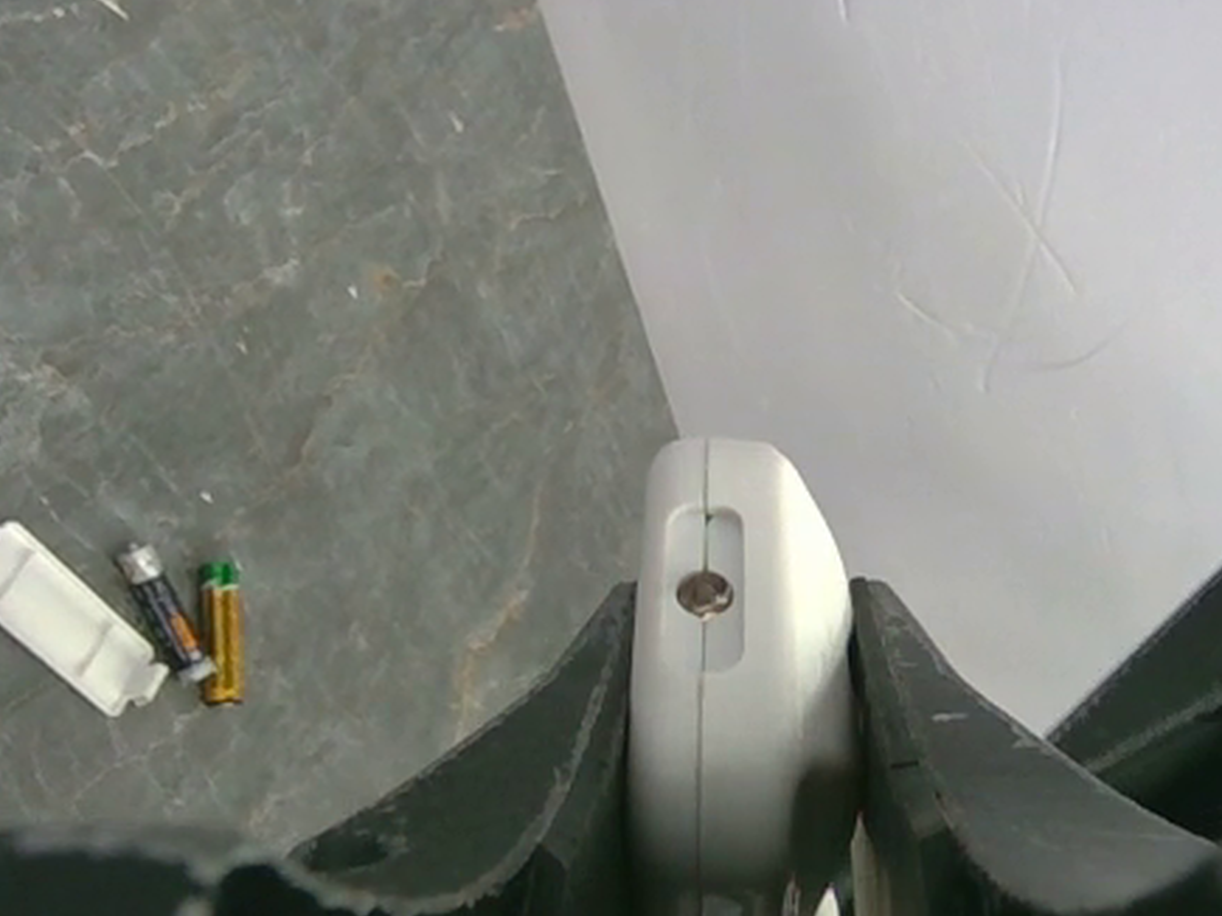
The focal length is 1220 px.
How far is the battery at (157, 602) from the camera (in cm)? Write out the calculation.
Physical span ~ 4.3 cm
Edges: (129, 545), (197, 681)
Apparent span = sqrt((197 - 129)**2 + (681 - 545)**2) = 152 px
Distance = focal length * physical span / apparent span = 1220 * 4.3 / 152 = 34.5 cm
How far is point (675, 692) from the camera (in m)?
0.104
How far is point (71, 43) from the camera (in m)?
0.363
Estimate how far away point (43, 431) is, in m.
0.325
